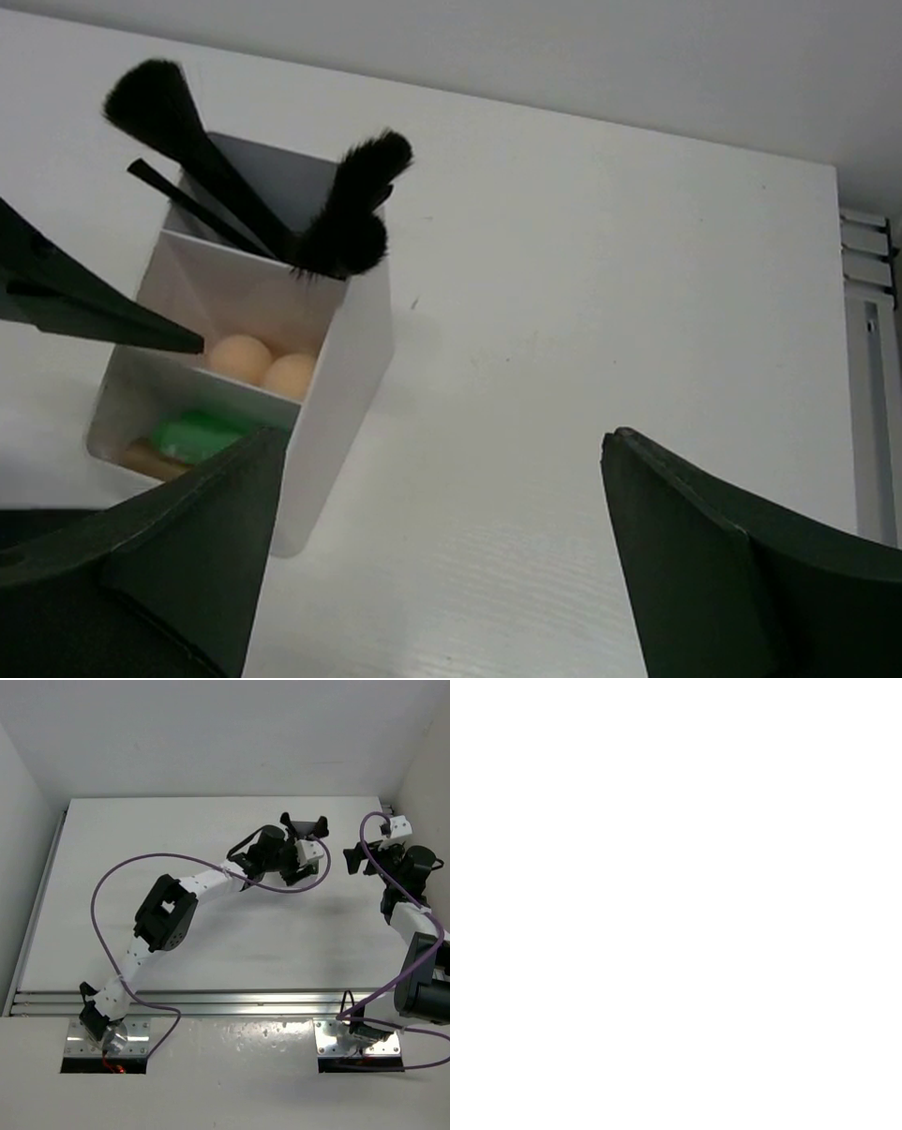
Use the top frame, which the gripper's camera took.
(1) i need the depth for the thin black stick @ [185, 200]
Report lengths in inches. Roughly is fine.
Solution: 12
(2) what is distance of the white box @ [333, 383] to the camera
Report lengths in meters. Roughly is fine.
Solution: 0.29
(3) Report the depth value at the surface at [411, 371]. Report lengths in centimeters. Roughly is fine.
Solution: 38
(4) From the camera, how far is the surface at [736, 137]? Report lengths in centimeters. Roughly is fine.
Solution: 49
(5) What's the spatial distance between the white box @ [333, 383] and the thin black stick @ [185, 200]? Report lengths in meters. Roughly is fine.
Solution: 0.11
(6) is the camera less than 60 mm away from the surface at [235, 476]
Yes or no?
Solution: No.
